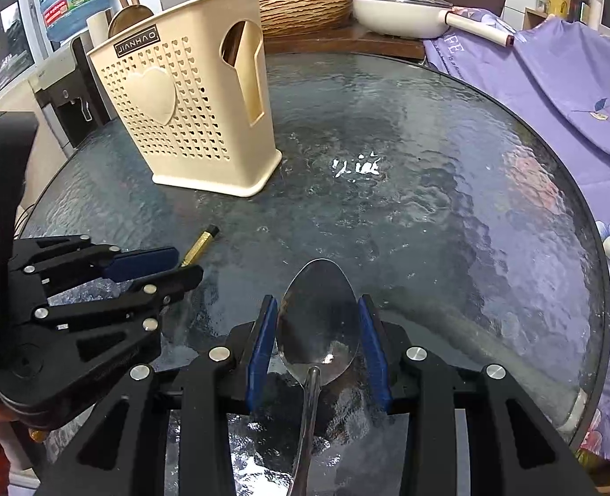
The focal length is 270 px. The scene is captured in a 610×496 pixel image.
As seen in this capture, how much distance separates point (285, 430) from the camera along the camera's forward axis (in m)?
0.120

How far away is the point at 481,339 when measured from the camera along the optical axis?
0.132 m

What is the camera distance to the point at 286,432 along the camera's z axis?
0.390ft

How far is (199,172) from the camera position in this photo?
218 mm

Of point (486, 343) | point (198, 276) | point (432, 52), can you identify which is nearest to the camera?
point (486, 343)

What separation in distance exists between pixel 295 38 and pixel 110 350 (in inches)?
30.54

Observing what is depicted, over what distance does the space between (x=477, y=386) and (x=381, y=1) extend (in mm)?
745

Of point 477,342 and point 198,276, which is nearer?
point 477,342

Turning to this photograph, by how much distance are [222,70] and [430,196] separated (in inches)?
7.00

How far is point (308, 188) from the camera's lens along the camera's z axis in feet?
0.717

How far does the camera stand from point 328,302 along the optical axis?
0.378 feet

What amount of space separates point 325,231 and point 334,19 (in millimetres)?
762

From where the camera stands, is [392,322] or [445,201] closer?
[392,322]

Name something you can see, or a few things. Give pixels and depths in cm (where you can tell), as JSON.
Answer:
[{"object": "round textured glass table", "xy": [450, 212]}, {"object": "shiny steel spoon", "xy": [319, 336], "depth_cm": 11.0}]

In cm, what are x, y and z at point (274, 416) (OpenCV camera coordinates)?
(-1.7, 9.0, 12.5)

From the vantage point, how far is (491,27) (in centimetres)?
35.1

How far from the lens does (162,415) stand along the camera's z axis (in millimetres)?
62

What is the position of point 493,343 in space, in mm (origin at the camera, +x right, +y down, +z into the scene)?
(112, 60, 129)
